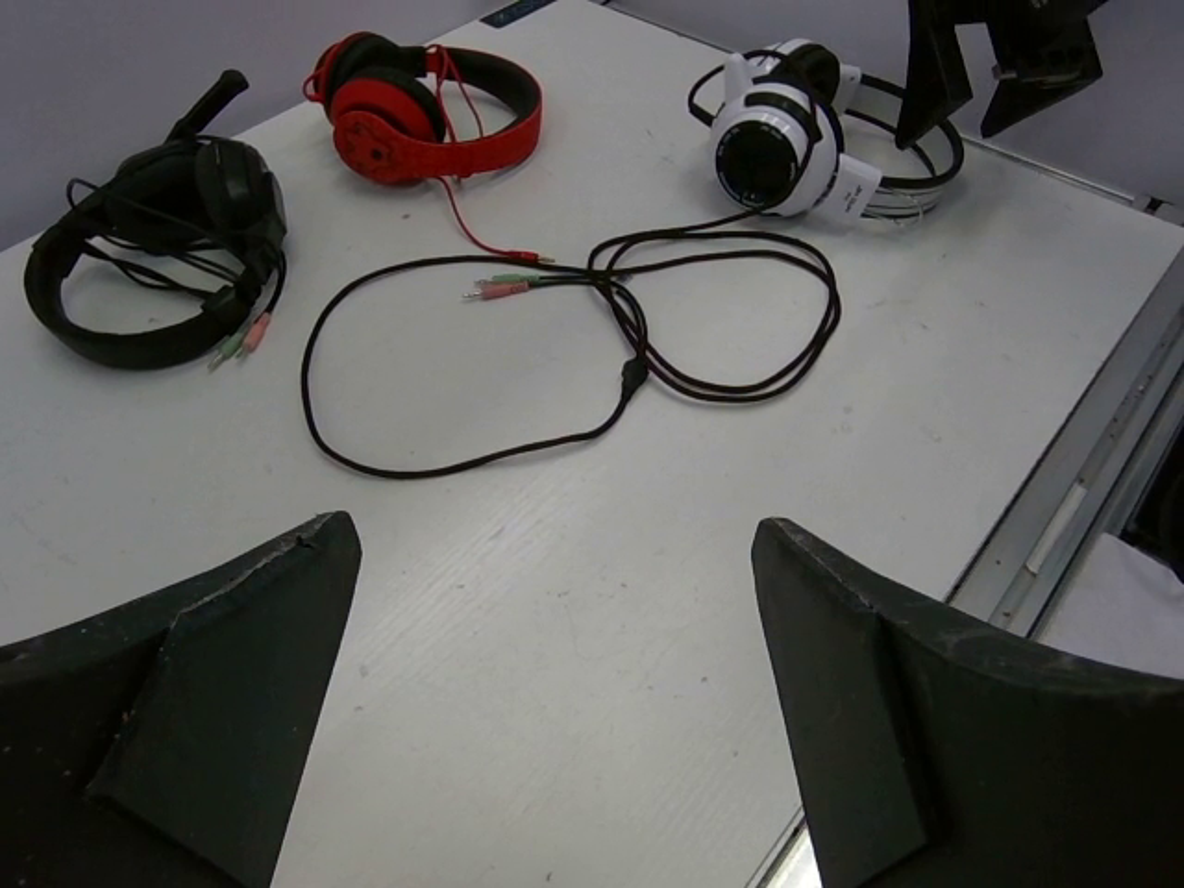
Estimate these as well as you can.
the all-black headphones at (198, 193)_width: 7.2 inches
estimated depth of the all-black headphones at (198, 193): 21.2 inches
